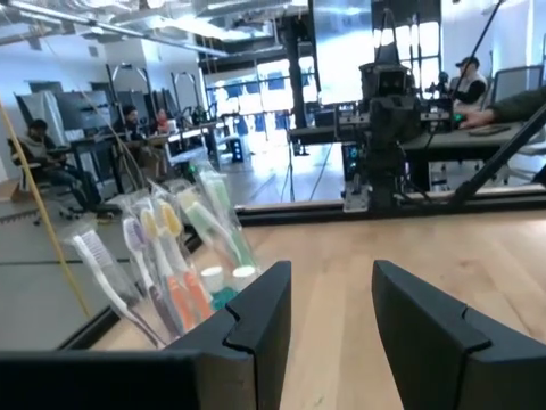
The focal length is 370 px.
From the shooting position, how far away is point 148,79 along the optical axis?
5.100 m

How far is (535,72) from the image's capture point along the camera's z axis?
127.84 inches

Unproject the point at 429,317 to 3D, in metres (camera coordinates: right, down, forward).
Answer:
(0.030, 0.021, 0.068)

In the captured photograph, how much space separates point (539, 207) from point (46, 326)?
255.1cm

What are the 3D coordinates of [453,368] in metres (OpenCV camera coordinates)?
(0.030, 0.027, 0.060)

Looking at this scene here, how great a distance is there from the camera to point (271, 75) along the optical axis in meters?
4.948

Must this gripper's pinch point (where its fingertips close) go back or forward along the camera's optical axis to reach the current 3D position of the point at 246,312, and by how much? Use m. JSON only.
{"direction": "back", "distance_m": 0.036}

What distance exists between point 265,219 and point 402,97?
1.255ft

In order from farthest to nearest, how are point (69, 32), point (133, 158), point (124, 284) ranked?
point (69, 32) > point (133, 158) > point (124, 284)

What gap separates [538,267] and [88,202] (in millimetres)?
4812

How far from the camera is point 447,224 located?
25.56 inches

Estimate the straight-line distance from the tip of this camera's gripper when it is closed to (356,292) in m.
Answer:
0.395

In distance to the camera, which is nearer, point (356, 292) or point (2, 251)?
point (356, 292)

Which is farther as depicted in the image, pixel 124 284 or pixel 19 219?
pixel 19 219

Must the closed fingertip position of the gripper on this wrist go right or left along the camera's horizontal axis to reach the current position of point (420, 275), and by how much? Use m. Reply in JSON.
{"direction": "right", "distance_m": 0.186}

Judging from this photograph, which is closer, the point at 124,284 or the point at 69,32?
the point at 124,284

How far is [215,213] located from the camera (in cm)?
37.9

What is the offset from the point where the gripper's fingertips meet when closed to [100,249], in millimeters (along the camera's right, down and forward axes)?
(-146, 14, 175)

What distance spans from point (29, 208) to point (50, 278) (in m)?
2.604

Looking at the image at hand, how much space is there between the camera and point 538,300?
397mm

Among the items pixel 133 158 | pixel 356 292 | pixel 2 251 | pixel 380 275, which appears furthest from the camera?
pixel 133 158

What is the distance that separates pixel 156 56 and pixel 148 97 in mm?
659

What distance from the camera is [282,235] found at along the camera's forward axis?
28.82 inches

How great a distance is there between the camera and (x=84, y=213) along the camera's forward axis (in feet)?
15.097

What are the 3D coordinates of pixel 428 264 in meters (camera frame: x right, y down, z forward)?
(0.225, 0.086, 0.519)

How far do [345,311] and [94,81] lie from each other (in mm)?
5739

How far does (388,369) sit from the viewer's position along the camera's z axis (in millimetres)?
337
